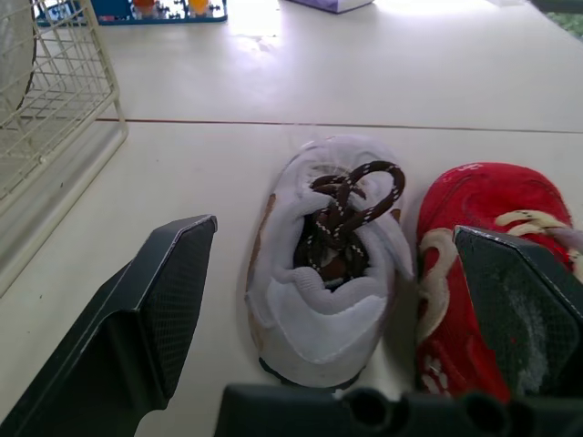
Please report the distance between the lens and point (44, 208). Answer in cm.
22.3 centimeters
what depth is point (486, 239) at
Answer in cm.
8.6 centimeters
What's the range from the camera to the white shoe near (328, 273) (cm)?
13.7 centimeters
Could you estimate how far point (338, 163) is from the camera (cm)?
20.0 centimeters
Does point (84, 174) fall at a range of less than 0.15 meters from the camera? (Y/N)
N
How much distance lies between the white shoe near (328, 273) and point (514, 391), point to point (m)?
0.073 meters
